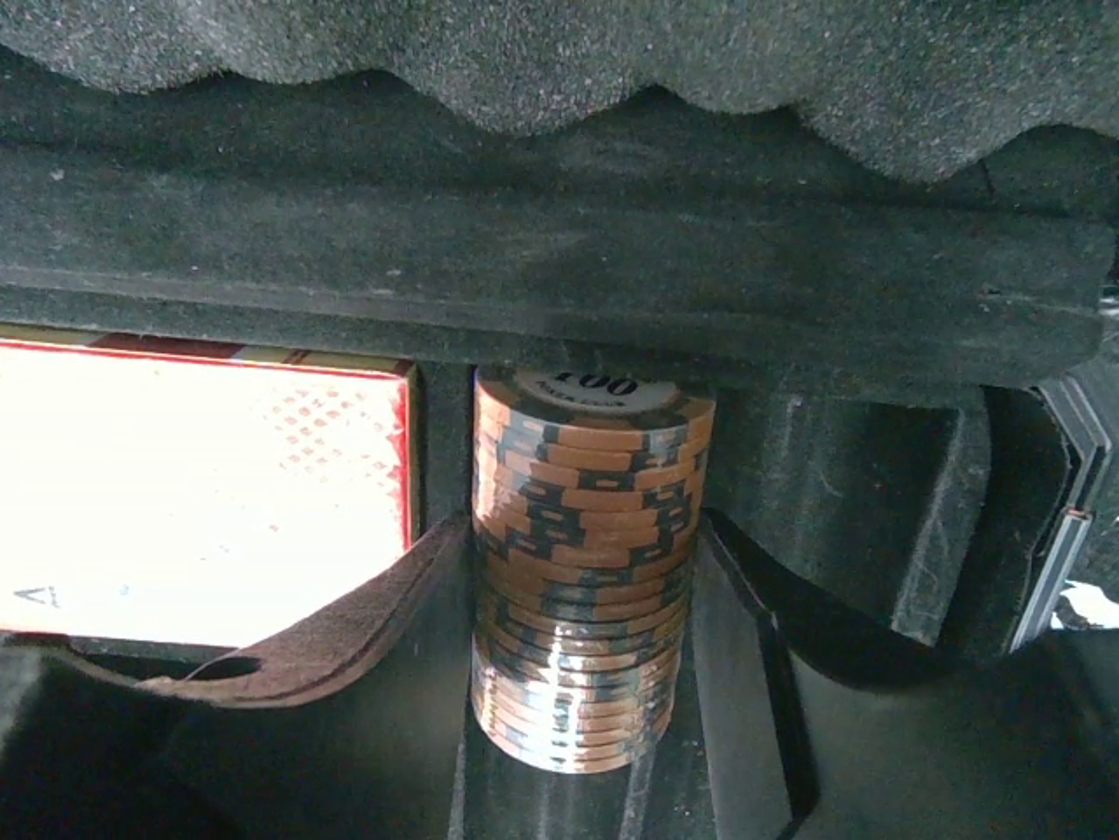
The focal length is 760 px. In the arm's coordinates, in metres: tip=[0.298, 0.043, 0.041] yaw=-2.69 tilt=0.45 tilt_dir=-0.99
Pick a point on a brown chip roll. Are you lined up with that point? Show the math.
Brown chip roll: at (584, 580)
Spot straight below the gripper: (586, 524)
Gap right in the picture: about 0.002 m
Gap up in the picture: about 0.006 m, after correcting for the viewing angle (in raw pixels, the point is below the landing spot)
Picture right, in the arm's axes = (cos(yaw), sin(yaw)) = (cos(-2.69), sin(-2.69)) = (-0.900, -0.436)
Picture up, in the arm's axes = (-sin(yaw), cos(yaw)) = (0.436, -0.900)
Move = gap right * picture right + gap up * picture up = 0.002 * (-0.900, -0.436) + 0.006 * (0.436, -0.900) = (0.001, -0.006) m
Goal = tip + move = (0.298, 0.043) + (0.001, -0.006) = (0.299, 0.037) m
Length of the move = sqrt(0.001^2 + (-0.006)^2) = 0.006 m
Lined up (within 0.02 m)? 0.006 < 0.02, so yes
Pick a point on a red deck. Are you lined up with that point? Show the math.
Red deck: at (168, 482)
Spot straight below the gripper: (586, 524)
Gap right in the picture: about -0.079 m
Gap up in the picture: about 0.012 m
Picture right, in the arm's axes = (cos(yaw), sin(yaw)) = (cos(-2.69), sin(-2.69)) = (-0.900, -0.436)
Picture up, in the arm's axes = (-sin(yaw), cos(yaw)) = (0.436, -0.900)
Move = gap right * picture right + gap up * picture up = -0.079 * (-0.900, -0.436) + 0.012 * (0.436, -0.900) = (0.076, 0.024) m
Goal = tip + move = (0.298, 0.043) + (0.076, 0.024) = (0.374, 0.067) m
Length of the move = sqrt(0.076^2 + 0.024^2) = 0.080 m
Lined up (within 0.02 m)? 0.080 >= 0.02, so no
